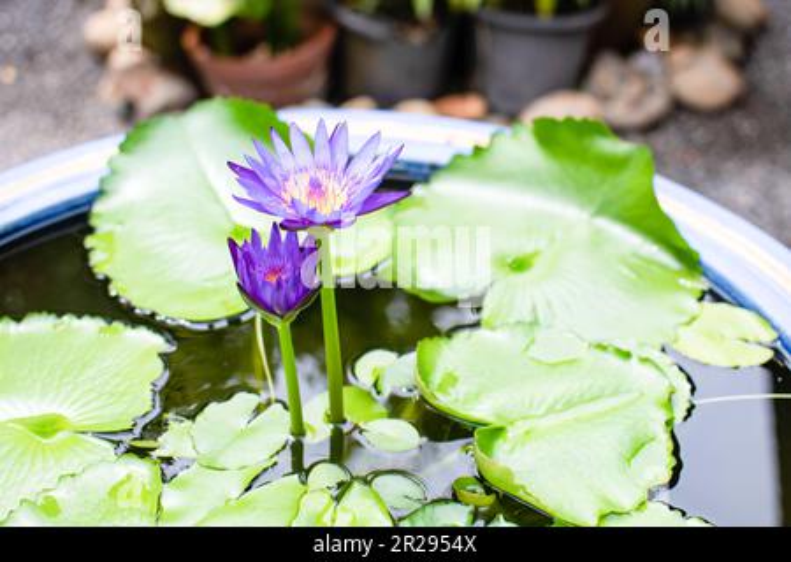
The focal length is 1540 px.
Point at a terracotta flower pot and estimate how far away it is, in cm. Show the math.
Pixel: (266, 69)
Endpoints: (194, 65), (327, 69)
Span in the image = sqrt((327 - 194)^2 + (69 - 65)^2) = 133 px
Real span: about 20.6 cm
Distance = focal length * real span / span in the image = 1540 * 20.6 / 133 = 238.5 cm
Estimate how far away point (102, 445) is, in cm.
109.9
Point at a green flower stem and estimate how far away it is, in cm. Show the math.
Pixel: (331, 334)
Endpoints: (324, 232), (338, 422)
Span in the image = sqrt((338 - 324)^2 + (422 - 232)^2) = 191 px
Real span: about 13.3 cm
Distance = focal length * real span / span in the image = 1540 * 13.3 / 191 = 107.2 cm
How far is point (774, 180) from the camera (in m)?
2.334
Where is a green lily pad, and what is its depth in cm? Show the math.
Pixel: (552, 236)
Endpoints: (401, 204), (700, 271)
Span in the image = sqrt((700 - 401)^2 + (271 - 204)^2) = 306 px
Real span: about 25.0 cm
Distance = focal length * real span / span in the image = 1540 * 25.0 / 306 = 125.8 cm
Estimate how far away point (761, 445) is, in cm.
111.7
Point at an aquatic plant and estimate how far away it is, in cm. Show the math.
Pixel: (320, 206)
Endpoints: (320, 122), (341, 420)
Span in the image = sqrt((341 - 320)^2 + (420 - 122)^2) = 299 px
Real span: about 20.0 cm
Distance = focal length * real span / span in the image = 1540 * 20.0 / 299 = 103.0 cm
